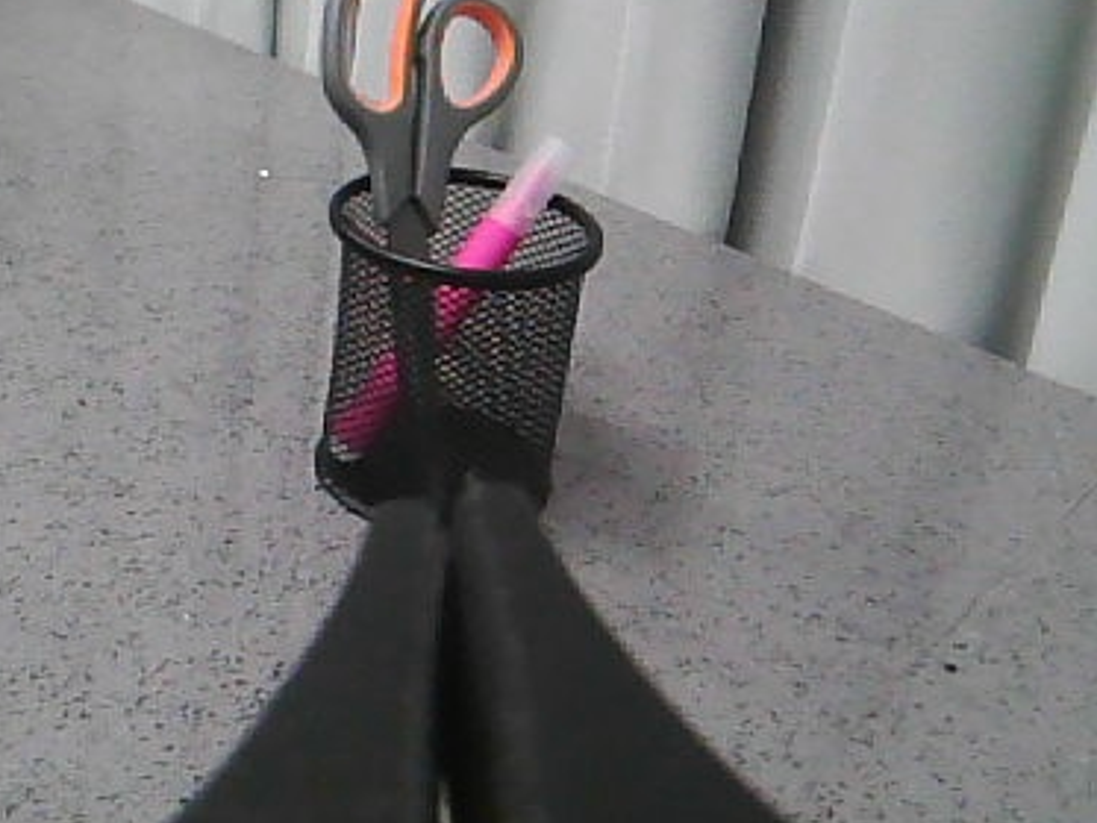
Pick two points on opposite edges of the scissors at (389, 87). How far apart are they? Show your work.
Physical size ~ 5.6 cm
Opposite edges: (321, 52), (467, 128)
Size in pixels = sqrt((467 - 321)**2 + (128 - 52)**2) = 165 px
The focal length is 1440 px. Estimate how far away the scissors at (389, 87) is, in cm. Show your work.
Depth = focal length * physical size / size in pixels = 1440 * 5.6 / 165 = 48.9 cm
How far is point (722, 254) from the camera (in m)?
0.711
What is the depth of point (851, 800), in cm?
37.8
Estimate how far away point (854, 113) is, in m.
0.665
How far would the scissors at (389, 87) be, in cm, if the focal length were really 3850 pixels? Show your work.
Depth = focal length * physical size / size in pixels = 3850 * 5.6 / 165 = 130.7 cm
